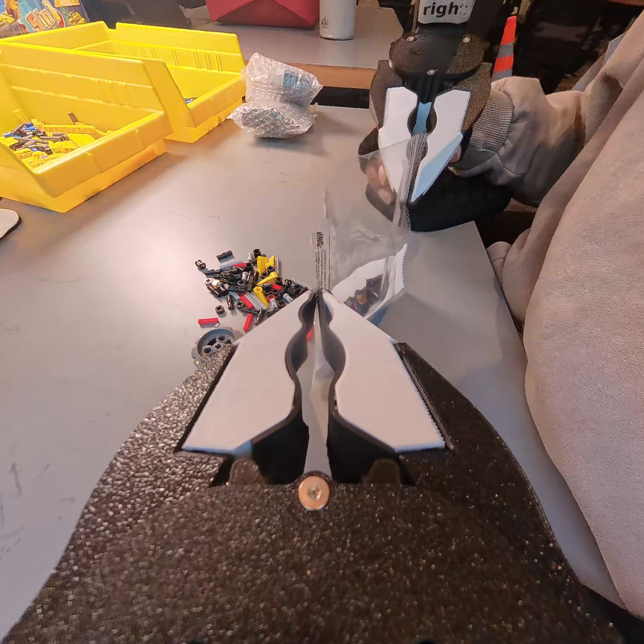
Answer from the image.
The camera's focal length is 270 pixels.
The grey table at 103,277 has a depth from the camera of 260 mm.
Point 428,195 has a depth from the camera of 327 mm.
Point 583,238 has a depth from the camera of 186 mm.
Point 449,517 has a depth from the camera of 49 mm.
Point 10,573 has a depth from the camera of 136 mm.
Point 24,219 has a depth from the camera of 311 mm.
